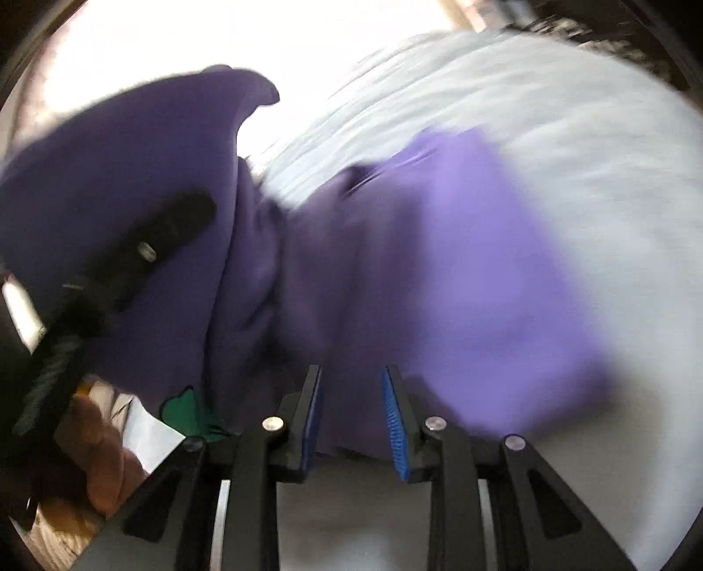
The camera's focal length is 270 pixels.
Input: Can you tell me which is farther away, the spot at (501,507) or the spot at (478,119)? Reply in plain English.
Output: the spot at (478,119)
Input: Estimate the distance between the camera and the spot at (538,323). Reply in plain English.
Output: The spot at (538,323) sits about 111 mm away.
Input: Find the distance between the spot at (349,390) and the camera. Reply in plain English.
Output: Its depth is about 169 mm.
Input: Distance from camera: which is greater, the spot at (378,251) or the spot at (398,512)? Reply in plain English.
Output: The spot at (378,251) is the farther one.
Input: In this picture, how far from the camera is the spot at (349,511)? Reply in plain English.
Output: Close to 130 mm.
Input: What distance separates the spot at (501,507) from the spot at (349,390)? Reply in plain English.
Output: Roughly 127 mm.
